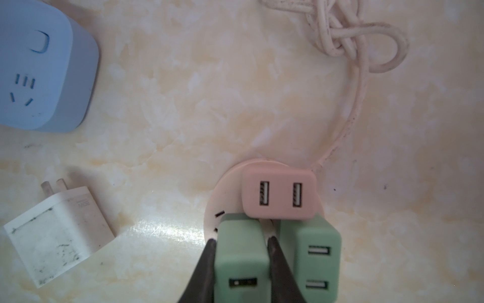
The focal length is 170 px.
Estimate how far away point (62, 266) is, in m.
0.136
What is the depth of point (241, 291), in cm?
7.4
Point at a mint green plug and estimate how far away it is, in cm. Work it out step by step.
Position in the image: (242, 281)
Edge pixels: (215, 258), (268, 258)
Apparent size = 268 - 215 = 53 px
Real size ≈ 2.4 cm
Depth = focal length × real size / apparent size = 170 × 2.4 / 53 = 7.7 cm
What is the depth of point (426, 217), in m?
0.167
